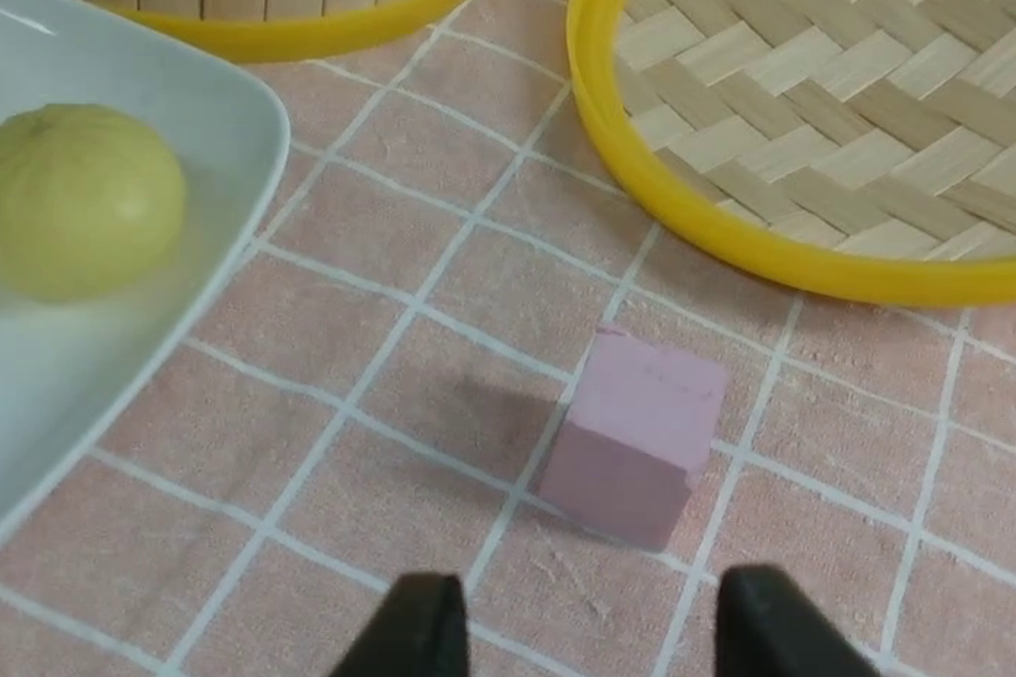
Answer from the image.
the pink cube - width:
1.3 inches
range to the pink cube:
11.9 inches
the pink cube maximum length:
1.9 inches
